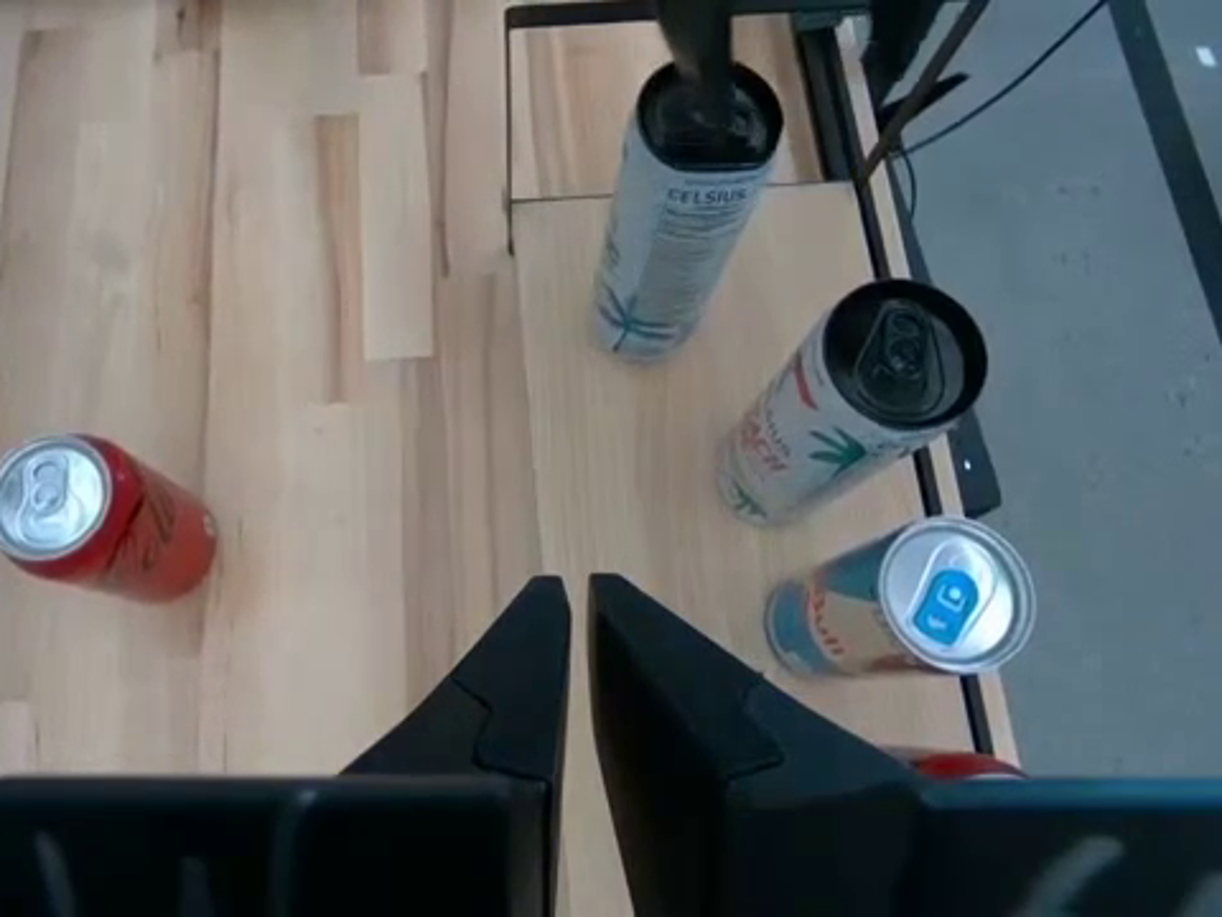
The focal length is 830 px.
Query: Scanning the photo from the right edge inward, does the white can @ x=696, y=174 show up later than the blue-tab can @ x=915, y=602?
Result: yes
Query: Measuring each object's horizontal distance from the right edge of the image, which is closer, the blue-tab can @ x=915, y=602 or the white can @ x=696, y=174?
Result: the blue-tab can
